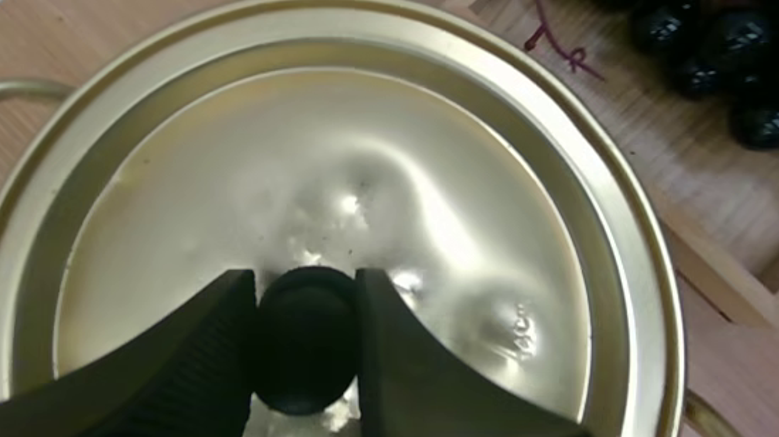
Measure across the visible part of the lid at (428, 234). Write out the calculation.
True span: about 16.7 cm
Edge pixels: (8, 182), (669, 265)
Span in the image = sqrt((669 - 8)^2 + (265 - 182)^2) = 666 px
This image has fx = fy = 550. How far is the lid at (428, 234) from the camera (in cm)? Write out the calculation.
Distance from the camera = focal length * true span / span in the image = 550 * 16.7 / 666 = 13.8 cm
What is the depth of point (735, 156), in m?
0.21
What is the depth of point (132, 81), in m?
0.14
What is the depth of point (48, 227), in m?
0.14
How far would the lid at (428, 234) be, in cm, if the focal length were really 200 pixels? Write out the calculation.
Distance from the camera = focal length * true span / span in the image = 200 * 16.7 / 666 = 5.0 cm
